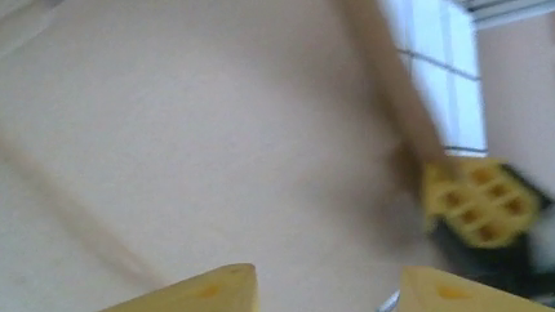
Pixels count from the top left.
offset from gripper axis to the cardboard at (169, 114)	Left by 9 cm, then down by 7 cm.
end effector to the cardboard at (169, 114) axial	20 cm.
